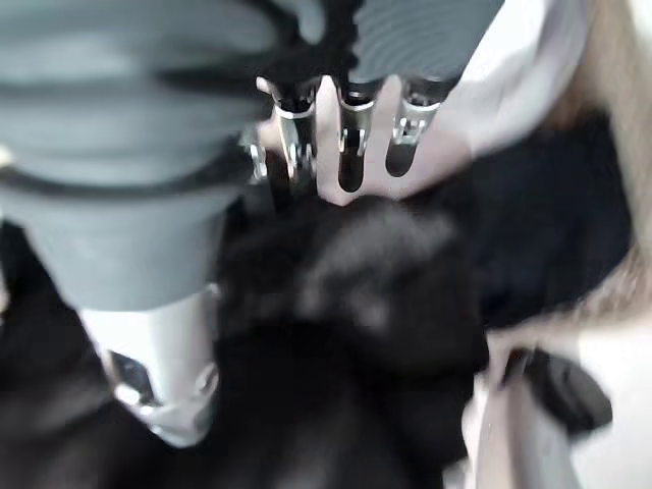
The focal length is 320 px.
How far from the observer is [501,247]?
0.225 m

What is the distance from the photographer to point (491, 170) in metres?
0.221

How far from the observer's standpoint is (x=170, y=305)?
61 millimetres

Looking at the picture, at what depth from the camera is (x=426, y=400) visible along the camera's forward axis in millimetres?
114

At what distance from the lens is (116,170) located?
45mm

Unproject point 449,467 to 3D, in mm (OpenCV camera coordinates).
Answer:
(45, 68, 105)

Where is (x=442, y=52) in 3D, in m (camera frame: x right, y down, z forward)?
(0.029, -0.046, 0.072)

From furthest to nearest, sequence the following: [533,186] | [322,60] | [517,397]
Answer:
[517,397], [533,186], [322,60]

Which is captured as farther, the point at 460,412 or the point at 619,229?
the point at 619,229

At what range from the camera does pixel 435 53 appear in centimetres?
7.2

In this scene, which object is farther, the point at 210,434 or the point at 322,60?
the point at 210,434

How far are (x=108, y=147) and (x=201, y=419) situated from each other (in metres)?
0.066

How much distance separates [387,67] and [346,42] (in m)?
0.013

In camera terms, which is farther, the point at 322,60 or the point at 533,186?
the point at 533,186

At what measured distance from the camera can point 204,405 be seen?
0.079m

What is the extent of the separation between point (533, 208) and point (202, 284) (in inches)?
9.09

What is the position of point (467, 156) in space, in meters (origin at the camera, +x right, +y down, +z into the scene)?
(0.112, -0.074, 0.230)

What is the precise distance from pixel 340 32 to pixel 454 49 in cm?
2.8

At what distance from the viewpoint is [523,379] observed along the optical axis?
0.320 meters

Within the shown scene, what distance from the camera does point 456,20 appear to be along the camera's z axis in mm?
65

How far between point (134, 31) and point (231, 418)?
0.108 meters

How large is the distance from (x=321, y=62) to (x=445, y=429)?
0.382 ft

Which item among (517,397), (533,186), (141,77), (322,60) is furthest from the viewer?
(517,397)
